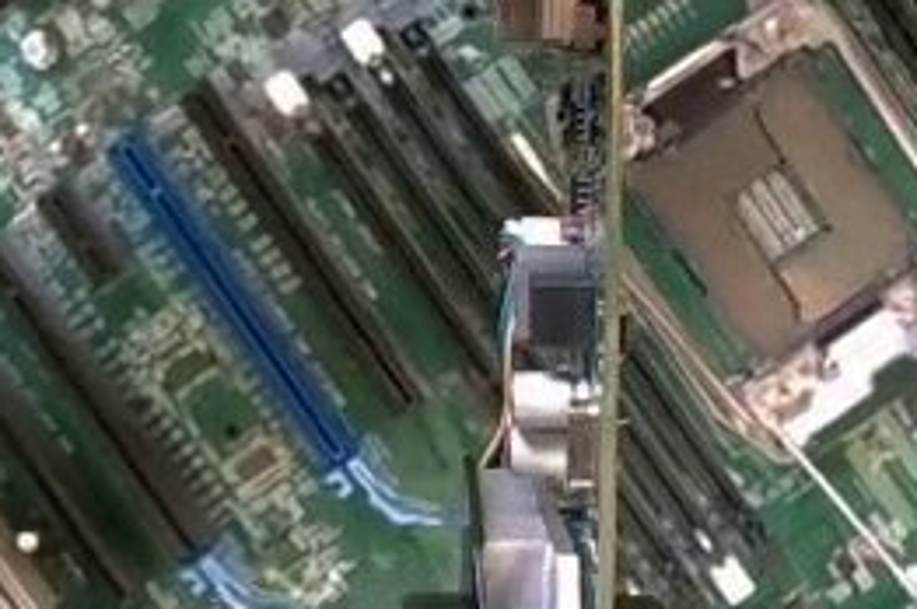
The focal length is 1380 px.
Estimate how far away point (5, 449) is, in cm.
32.5
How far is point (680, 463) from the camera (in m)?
0.324
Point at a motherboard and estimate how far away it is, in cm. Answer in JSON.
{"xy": [145, 260], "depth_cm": 32.6}
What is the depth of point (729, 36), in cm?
31.5
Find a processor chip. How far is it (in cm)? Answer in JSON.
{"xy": [761, 190], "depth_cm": 32.2}
